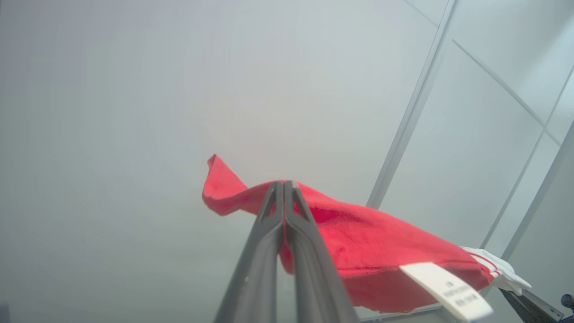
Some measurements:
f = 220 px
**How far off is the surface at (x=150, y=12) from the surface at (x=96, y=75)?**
about 0.139 metres

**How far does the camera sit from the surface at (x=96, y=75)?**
about 0.353 metres

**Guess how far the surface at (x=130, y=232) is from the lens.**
about 0.448 metres

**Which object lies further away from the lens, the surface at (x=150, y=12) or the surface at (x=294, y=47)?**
the surface at (x=294, y=47)

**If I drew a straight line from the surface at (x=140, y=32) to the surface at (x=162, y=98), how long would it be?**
about 0.110 metres

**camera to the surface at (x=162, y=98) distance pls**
about 0.395 metres

